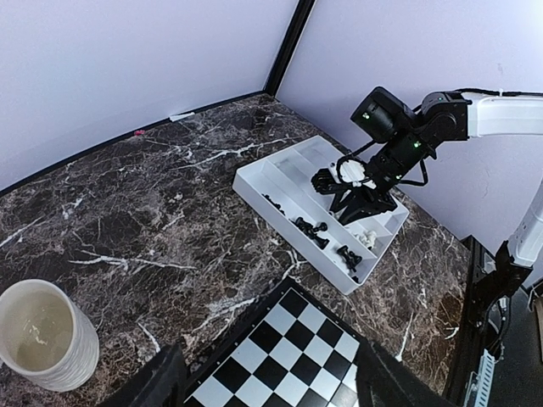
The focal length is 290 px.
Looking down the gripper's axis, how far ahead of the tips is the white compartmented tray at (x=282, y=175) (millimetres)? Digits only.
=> 423
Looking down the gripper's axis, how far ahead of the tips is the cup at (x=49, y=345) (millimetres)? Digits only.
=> 84
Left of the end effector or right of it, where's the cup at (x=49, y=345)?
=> left
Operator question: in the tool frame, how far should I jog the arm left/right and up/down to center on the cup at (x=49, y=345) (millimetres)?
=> left: 235, down: 145
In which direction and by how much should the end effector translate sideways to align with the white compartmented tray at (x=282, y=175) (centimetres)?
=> right: 2.6
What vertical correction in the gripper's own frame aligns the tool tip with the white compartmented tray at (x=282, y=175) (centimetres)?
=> down: 7.3
